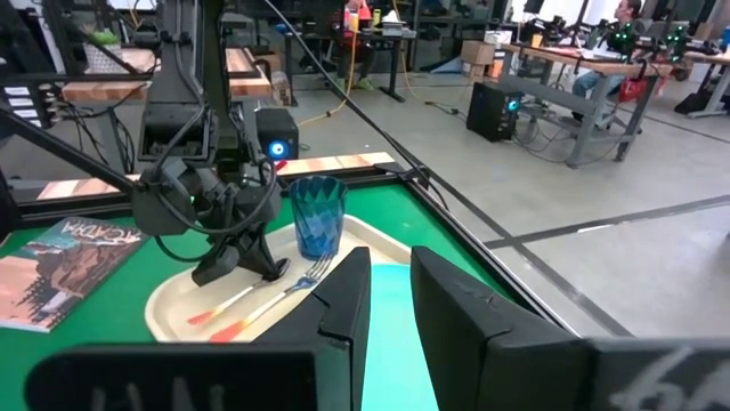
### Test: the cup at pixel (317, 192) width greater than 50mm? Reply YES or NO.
YES

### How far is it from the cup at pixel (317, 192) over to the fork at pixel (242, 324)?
About 224mm.

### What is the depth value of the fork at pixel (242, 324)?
I'd estimate 473mm.

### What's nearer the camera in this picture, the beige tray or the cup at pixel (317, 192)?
The beige tray is closer.

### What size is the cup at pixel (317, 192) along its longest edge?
Roughly 122mm.

